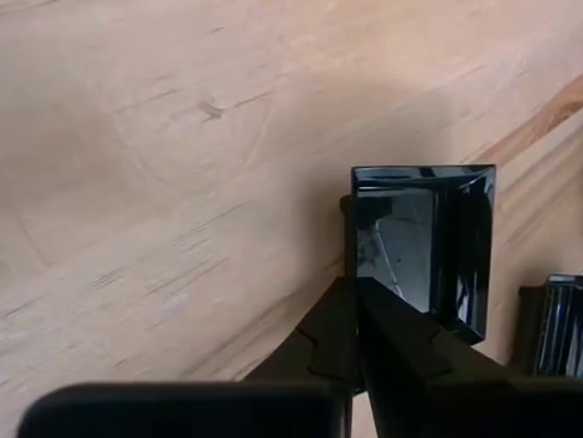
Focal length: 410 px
- nearest to cam (the surface at (199, 427)|the surface at (281, 15)): the surface at (199, 427)
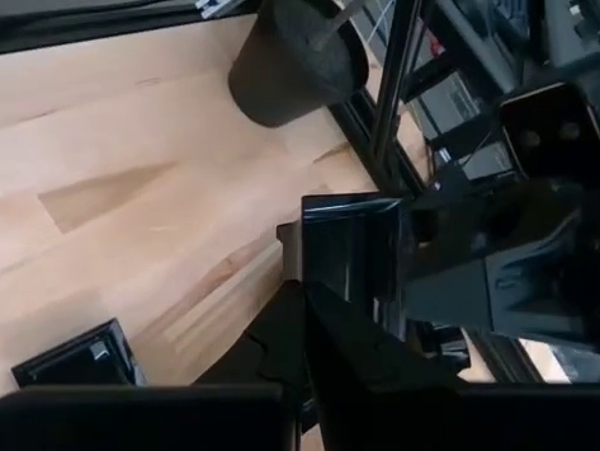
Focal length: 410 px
- nearest to cam (the surface at (217, 36)|the square plate @ (348, 250)): the square plate @ (348, 250)
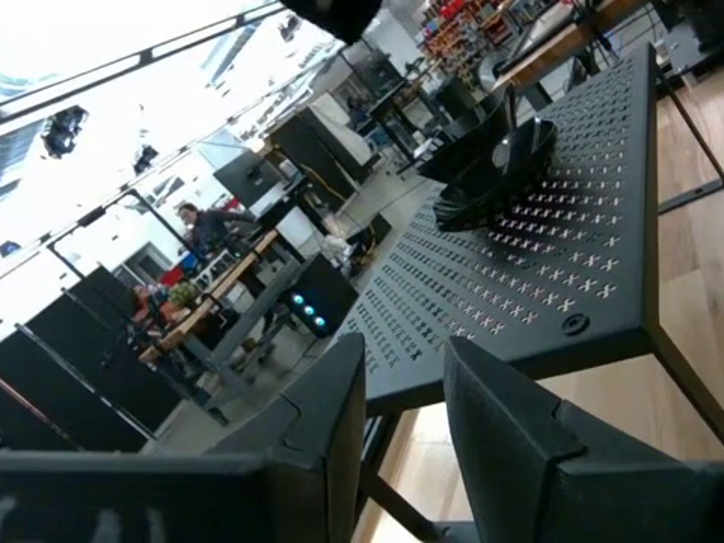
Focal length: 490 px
- nearest to cam (the surface at (515, 326)|the surface at (116, 118)): the surface at (515, 326)
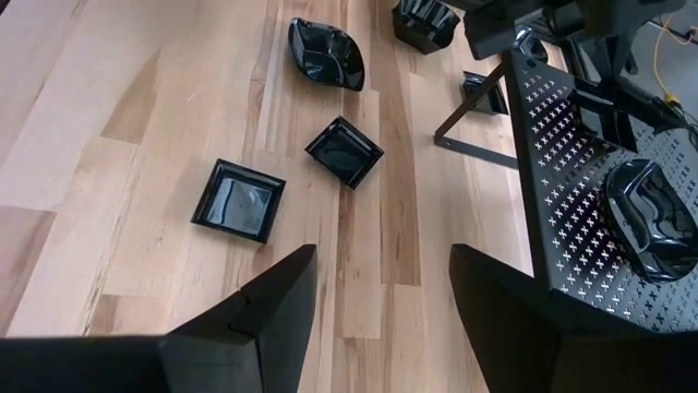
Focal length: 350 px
- nearest to cam (the table @ (132, 121)|the surface at (491, 25)): the surface at (491, 25)
